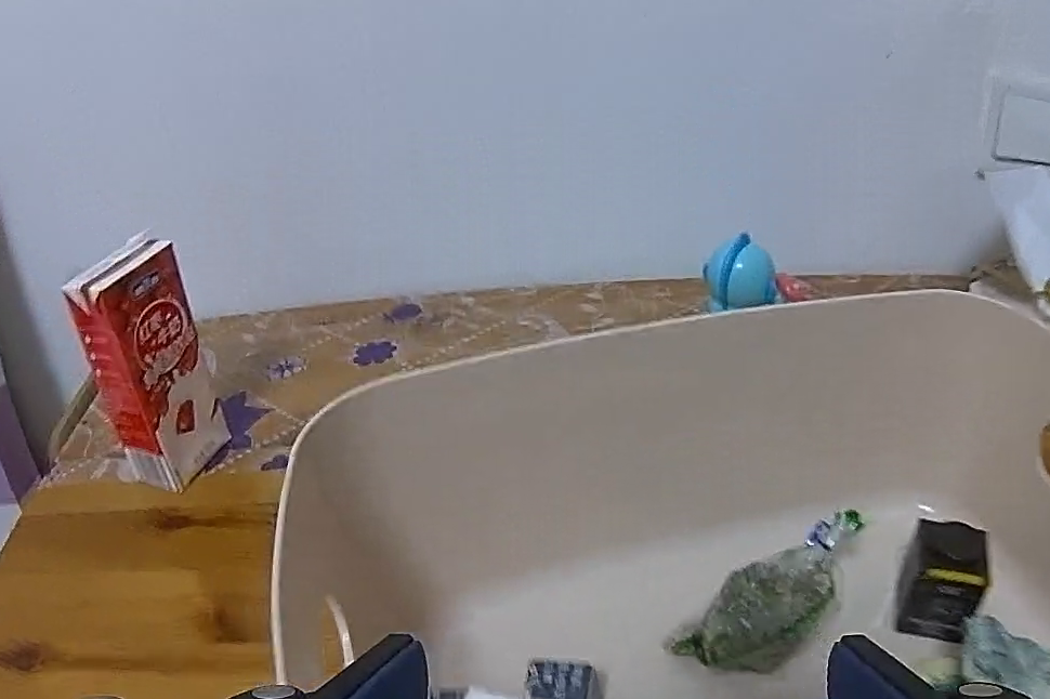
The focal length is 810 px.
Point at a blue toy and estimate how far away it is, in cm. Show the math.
Pixel: (740, 273)
Edges: (702, 277), (774, 265)
Size in the image = √((774 - 702)² + (277 - 265)²) = 73 px
Physical size ≈ 4.7 cm
Distance from the camera = focal length × physical size / size in the image = 810 × 4.7 / 73 = 52.2 cm
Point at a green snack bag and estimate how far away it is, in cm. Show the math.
Pixel: (757, 608)
Edges: (745, 564), (815, 629)
Size in the image = √((815 - 745)² + (629 - 564)²) = 96 px
Physical size ≈ 3.9 cm
Distance from the camera = focal length × physical size / size in the image = 810 × 3.9 / 96 = 32.9 cm
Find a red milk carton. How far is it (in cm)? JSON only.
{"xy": [145, 359], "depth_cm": 37.0}
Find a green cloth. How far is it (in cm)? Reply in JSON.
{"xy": [1049, 668], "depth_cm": 26.1}
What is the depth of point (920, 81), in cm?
52.9
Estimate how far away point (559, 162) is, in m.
0.546
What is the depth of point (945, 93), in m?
0.535
